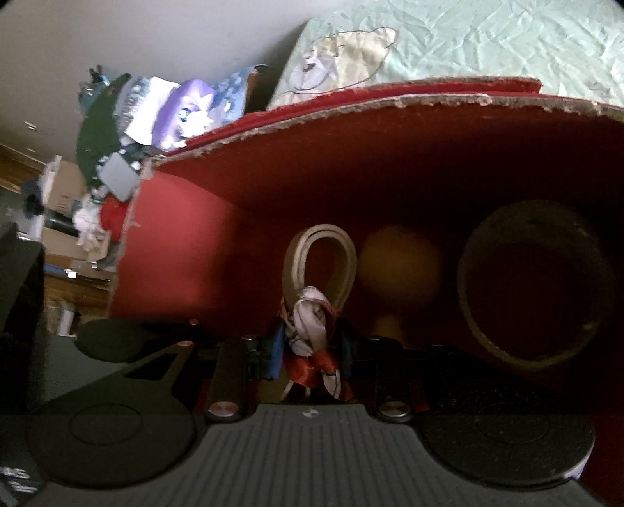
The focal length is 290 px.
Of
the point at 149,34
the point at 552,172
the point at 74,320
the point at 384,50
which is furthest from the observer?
the point at 74,320

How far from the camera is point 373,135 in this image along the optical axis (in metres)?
0.104

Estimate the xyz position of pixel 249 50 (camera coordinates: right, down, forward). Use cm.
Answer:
(-11.2, -37.4, 43.8)

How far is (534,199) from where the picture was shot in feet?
0.346

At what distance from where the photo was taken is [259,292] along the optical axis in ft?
0.861

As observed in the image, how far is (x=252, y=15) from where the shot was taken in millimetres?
353

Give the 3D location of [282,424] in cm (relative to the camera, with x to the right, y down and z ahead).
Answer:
(-0.5, 3.5, 5.1)

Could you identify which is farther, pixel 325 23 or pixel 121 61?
pixel 121 61

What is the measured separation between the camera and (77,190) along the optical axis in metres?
0.746

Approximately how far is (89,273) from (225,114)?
0.869 metres

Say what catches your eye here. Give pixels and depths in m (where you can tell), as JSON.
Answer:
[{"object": "pale green bedspread", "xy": [488, 47], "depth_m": 0.182}, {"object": "orange ball", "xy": [398, 265]}]

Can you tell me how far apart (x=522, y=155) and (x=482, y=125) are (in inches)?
0.93

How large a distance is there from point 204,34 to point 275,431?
591 millimetres

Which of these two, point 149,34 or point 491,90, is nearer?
point 491,90

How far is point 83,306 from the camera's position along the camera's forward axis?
1.560 m

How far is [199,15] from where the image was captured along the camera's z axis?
350 mm

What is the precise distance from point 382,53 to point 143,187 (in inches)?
10.46

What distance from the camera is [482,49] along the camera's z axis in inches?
7.31
